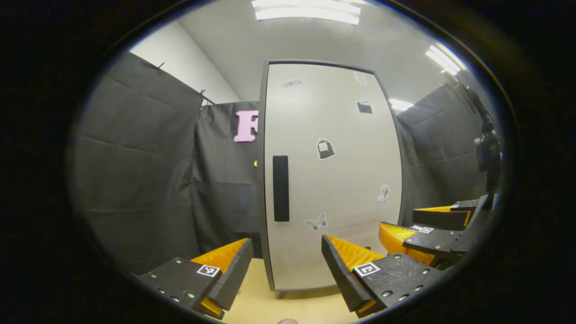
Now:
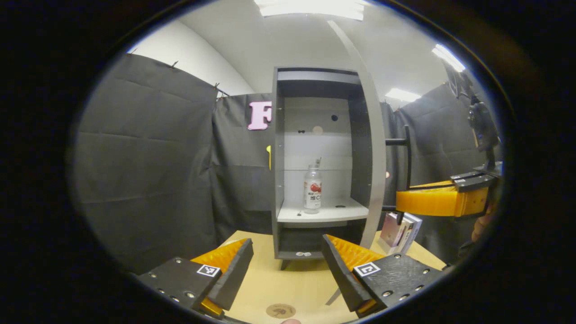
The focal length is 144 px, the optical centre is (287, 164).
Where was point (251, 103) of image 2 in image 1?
[238, 112]
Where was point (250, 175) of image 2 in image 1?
[236, 192]
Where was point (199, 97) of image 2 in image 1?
[182, 104]
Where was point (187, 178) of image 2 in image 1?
[165, 194]
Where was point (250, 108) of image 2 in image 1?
[237, 118]
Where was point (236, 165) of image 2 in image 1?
[219, 182]
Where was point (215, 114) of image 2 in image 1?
[199, 123]
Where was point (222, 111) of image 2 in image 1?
[206, 121]
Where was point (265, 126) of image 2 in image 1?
[252, 138]
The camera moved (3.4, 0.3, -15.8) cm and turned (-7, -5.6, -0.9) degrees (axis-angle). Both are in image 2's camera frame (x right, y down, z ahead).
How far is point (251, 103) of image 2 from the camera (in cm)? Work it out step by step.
Same point in image 1: (238, 112)
Lens distortion: too large to triangulate
Depth by eye: about 151.9 cm
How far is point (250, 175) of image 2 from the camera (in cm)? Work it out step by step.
Same point in image 1: (236, 192)
Lens distortion: too large to triangulate
Depth by eye: about 133.7 cm
